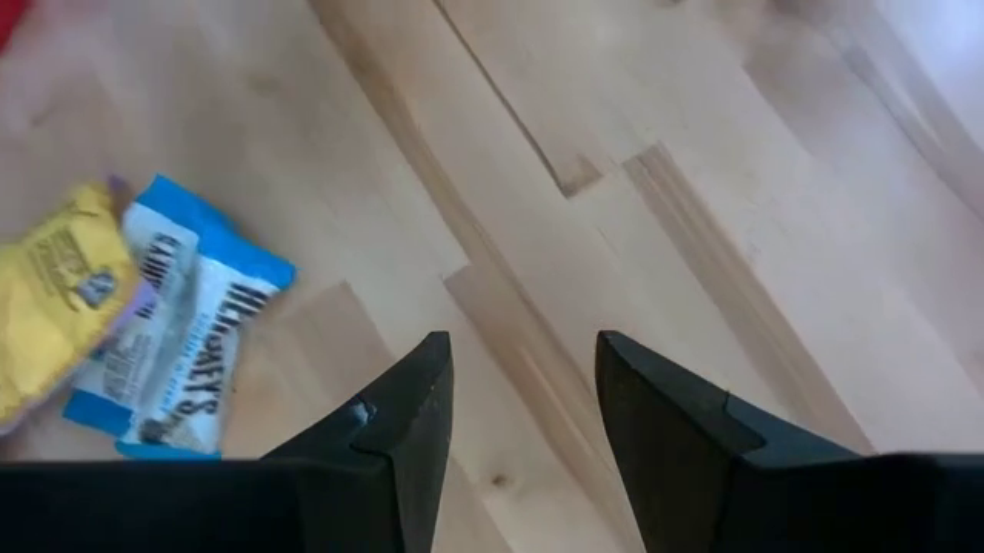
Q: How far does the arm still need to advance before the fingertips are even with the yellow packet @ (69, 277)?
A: 5.4 cm
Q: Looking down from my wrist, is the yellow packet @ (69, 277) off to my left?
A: yes
